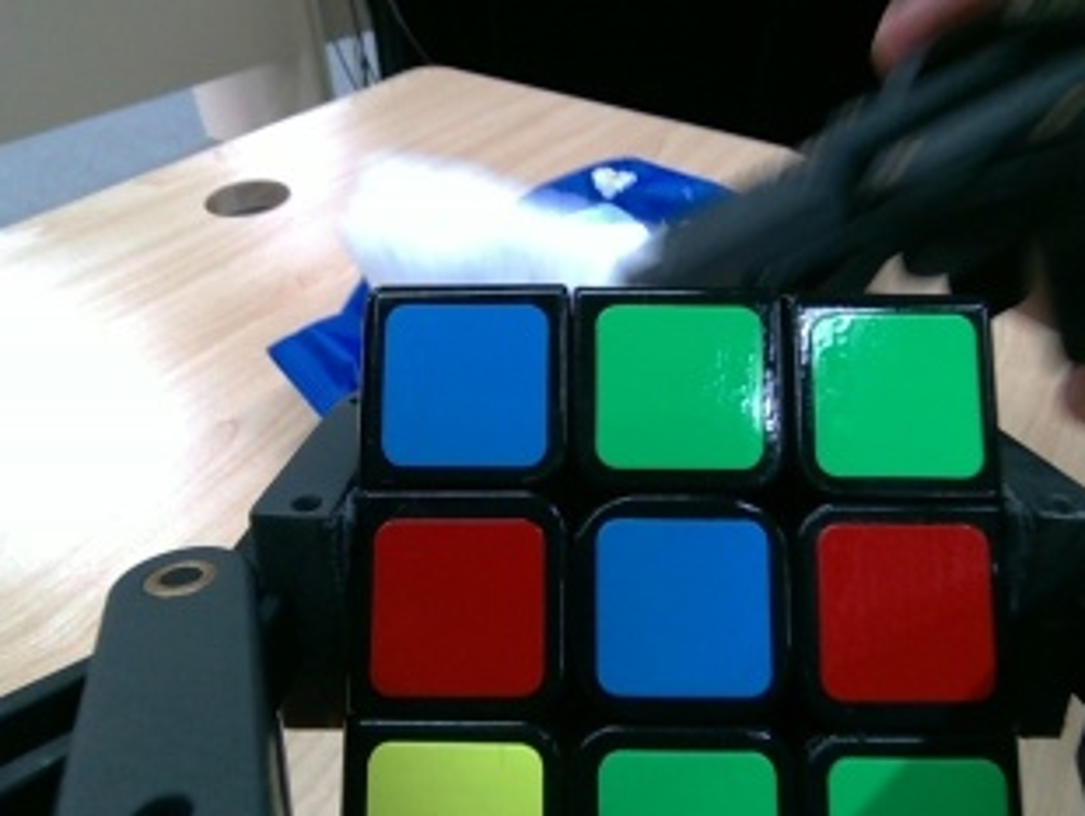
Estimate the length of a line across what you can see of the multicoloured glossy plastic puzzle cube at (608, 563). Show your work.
Physical span ≈ 6.2 cm
Edges: (351, 563), (999, 563)
Span in pixels = 999 - 351 = 648 px
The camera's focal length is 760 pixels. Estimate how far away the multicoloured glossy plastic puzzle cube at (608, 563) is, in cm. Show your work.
Distance from the camera = focal length · physical span / span in pixels = 760 · 6.2 / 648 = 7.3 cm
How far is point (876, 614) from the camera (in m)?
0.071
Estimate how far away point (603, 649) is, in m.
0.073
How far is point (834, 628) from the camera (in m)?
0.071
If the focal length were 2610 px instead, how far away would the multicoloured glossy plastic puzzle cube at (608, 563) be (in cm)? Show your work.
Distance from the camera = focal length · physical span / span in pixels = 2610 · 6.2 / 648 = 25.0 cm
